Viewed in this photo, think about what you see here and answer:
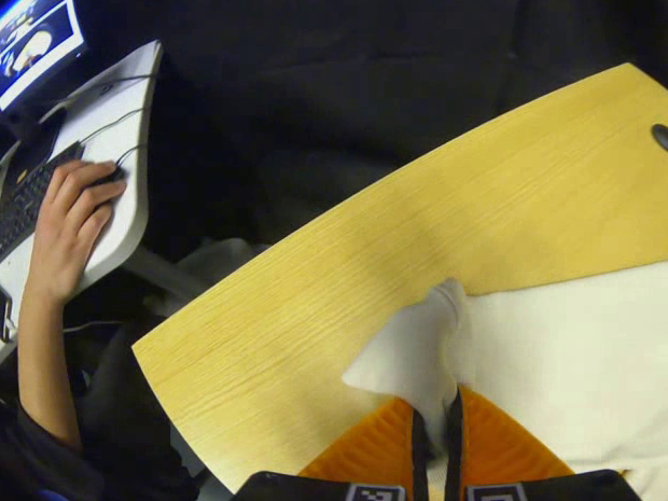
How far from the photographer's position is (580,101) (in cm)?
30.5

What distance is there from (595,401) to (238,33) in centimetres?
78.3

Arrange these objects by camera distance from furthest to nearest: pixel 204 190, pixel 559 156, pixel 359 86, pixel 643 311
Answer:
pixel 204 190
pixel 359 86
pixel 559 156
pixel 643 311

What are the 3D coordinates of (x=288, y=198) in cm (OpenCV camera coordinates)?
(-15.3, -18.5, 109.9)

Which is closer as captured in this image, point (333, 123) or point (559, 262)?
point (559, 262)

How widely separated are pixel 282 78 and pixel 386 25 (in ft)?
0.794

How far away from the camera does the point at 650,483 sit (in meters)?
0.116

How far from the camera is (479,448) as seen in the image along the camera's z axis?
87 mm

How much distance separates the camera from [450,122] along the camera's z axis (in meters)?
0.755

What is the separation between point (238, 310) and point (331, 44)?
1.889ft

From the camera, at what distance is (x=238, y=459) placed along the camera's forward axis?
21.3cm

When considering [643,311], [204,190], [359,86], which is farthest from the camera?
[204,190]

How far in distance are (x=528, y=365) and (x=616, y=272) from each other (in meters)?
0.120

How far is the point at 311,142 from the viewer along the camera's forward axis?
84.9cm

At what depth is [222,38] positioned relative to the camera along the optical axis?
52.5 centimetres

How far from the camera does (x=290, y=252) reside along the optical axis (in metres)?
0.278

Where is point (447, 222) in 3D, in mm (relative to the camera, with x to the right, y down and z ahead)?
(90, -26, 263)

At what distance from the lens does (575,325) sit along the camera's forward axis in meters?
0.200

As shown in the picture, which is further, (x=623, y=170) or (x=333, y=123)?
(x=333, y=123)

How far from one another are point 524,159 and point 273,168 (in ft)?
2.548

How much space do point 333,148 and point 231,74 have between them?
1.165ft

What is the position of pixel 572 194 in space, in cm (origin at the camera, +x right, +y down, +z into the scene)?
(21.0, -6.0, 25.2)

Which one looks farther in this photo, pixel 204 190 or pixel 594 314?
pixel 204 190
